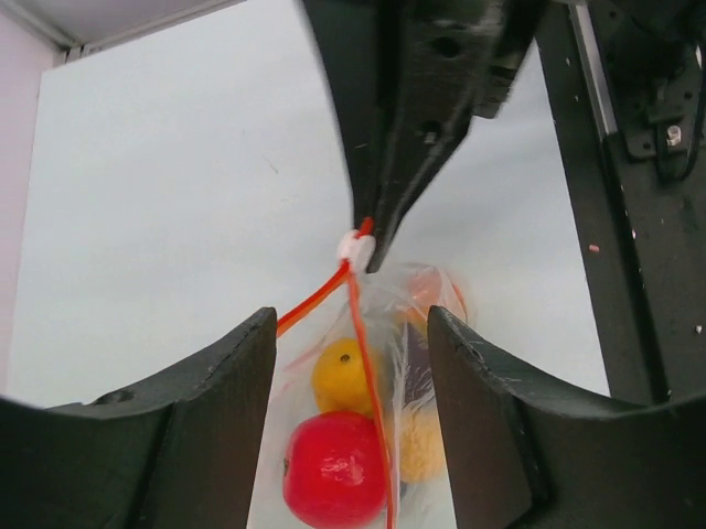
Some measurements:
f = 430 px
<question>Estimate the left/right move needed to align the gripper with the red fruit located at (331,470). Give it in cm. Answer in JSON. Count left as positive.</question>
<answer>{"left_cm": 1.3}</answer>
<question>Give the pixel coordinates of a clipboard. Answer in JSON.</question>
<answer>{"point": null}</answer>
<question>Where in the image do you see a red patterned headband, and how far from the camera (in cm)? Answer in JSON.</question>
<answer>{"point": null, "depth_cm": null}</answer>
